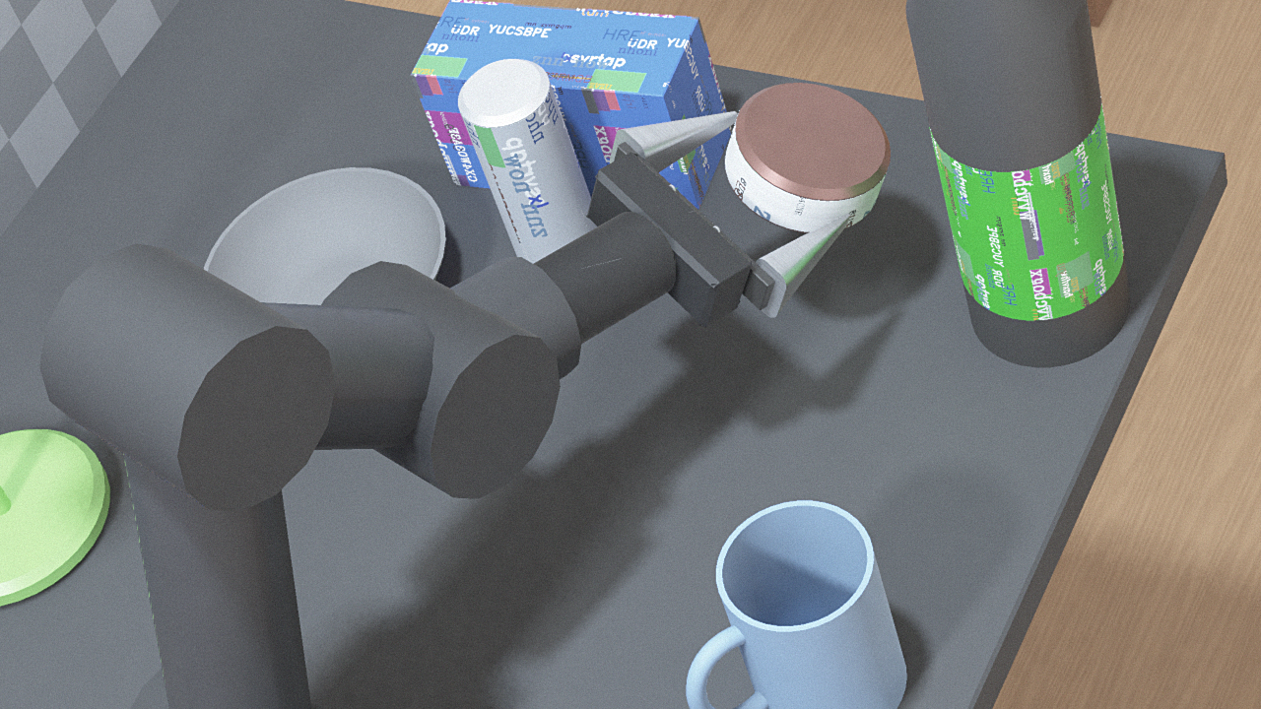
Guess how far the can at <526, 156> is from the lens. Report lengths in m.
Approximately 1.5 meters.
pixel <328, 363> further than 0.91 meters from cam
Yes.
What's the spatial distance between the can at <526, 156> and pixel <328, 363>, in m?
Approximately 0.4 meters.
If I'm looking through this camera, how far away is pixel <482, 110>, in m?
Approximately 1.5 meters.
Is pixel <972, 46> nearer the camera than pixel <534, 113> is?
Yes.
distance from camera to pixel <245, 167>, in m?
Approximately 1.7 meters.
Work out how far pixel <221, 625> is from the camera's viewpoint. Report lengths in m.
Approximately 1.2 meters.
What's the distance between pixel <221, 625> and pixel <482, 110>, in m?
Approximately 0.4 meters.
